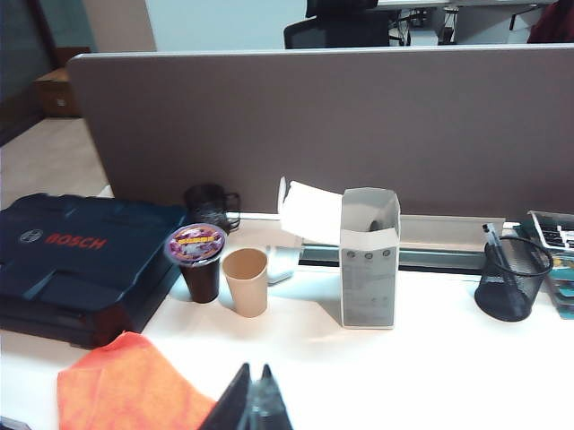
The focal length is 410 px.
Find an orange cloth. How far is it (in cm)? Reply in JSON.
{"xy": [130, 385], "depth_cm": 56.1}
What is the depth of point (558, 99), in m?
0.640
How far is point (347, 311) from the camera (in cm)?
60.9
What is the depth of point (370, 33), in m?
1.295
